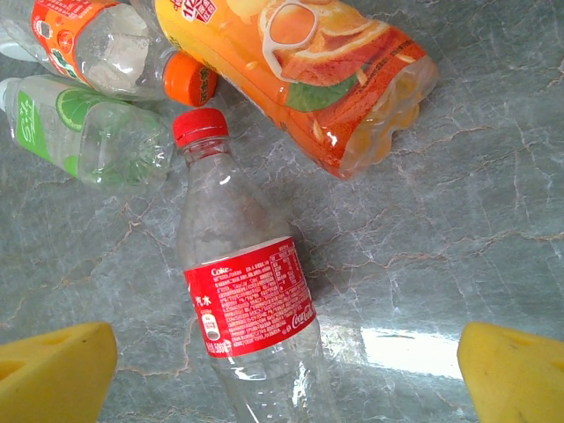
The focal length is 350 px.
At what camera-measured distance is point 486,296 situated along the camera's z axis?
164mm

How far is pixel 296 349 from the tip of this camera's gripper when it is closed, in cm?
8.5

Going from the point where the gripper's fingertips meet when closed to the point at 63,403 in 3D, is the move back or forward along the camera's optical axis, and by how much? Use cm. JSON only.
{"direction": "back", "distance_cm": 2.0}

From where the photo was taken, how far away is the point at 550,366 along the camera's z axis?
0.221 feet

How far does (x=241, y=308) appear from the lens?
0.162 meters

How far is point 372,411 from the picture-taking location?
7.80 inches

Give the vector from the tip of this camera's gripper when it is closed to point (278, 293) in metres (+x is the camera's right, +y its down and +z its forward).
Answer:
(-0.004, 0.006, 0.074)

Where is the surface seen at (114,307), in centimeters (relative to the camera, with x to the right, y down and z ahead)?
(-15.3, 8.8, 30.5)

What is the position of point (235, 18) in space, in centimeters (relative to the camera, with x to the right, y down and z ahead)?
(-2.1, -8.0, 14.4)

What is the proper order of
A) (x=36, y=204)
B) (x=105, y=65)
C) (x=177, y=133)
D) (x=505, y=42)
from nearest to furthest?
(x=505, y=42)
(x=177, y=133)
(x=105, y=65)
(x=36, y=204)

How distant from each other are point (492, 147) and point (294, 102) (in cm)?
9.4

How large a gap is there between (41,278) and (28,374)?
364 millimetres

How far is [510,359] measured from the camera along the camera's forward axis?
0.074 meters

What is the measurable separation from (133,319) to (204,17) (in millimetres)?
247

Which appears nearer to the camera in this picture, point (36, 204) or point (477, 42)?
point (477, 42)

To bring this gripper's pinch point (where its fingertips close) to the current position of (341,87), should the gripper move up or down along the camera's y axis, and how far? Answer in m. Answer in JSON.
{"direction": "up", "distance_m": 0.079}

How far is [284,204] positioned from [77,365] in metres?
0.146

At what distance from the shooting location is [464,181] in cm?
16.3

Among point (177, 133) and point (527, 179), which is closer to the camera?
point (527, 179)

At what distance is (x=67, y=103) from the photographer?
0.213m

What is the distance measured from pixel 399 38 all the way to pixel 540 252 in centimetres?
11.2

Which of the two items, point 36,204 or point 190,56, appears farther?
point 36,204

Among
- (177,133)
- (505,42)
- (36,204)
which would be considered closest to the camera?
(505,42)

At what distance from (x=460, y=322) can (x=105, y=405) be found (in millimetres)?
333

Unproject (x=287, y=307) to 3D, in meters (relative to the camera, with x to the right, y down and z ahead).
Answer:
(0.001, 0.049, 0.169)

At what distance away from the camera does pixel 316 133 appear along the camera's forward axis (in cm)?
13.3

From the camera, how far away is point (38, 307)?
369mm
